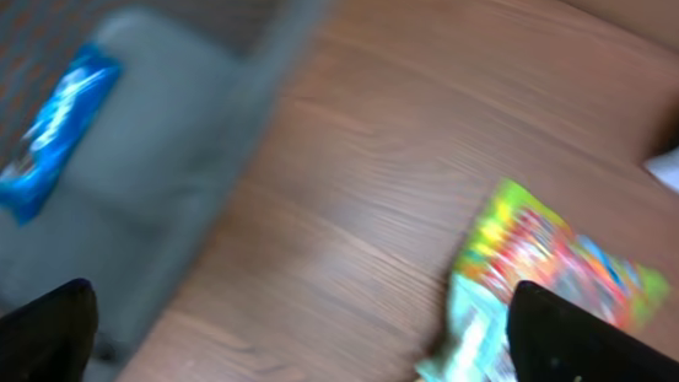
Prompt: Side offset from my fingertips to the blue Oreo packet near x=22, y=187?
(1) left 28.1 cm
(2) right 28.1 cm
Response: 1

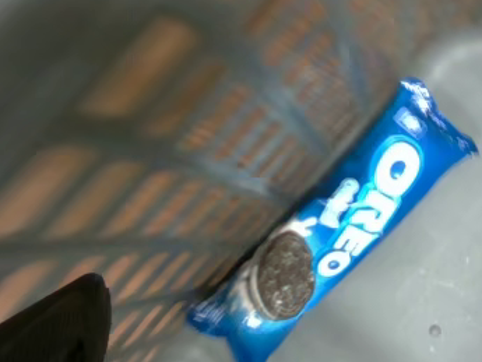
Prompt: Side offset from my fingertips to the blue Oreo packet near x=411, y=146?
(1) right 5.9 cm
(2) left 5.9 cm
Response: 1

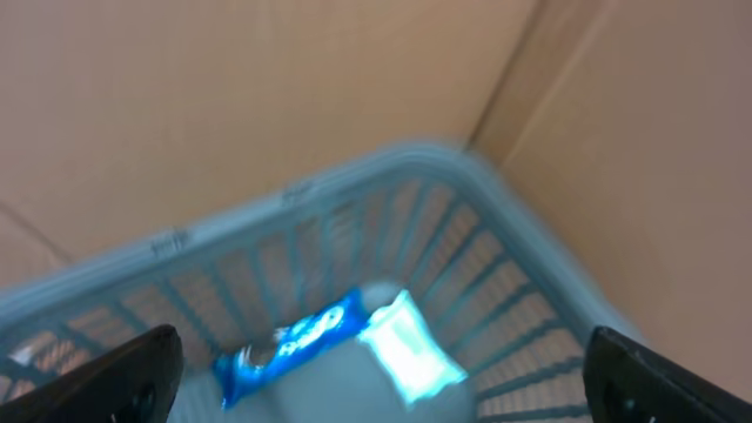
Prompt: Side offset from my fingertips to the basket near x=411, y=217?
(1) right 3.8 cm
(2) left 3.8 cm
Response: 1

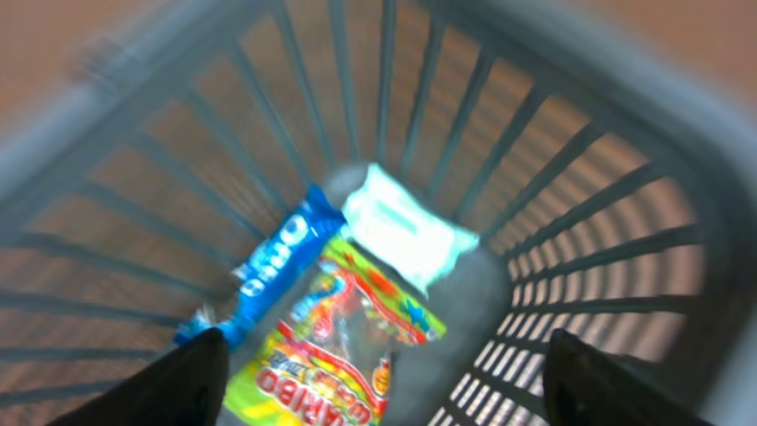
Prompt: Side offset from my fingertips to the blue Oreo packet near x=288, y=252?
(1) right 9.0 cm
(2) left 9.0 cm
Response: 2

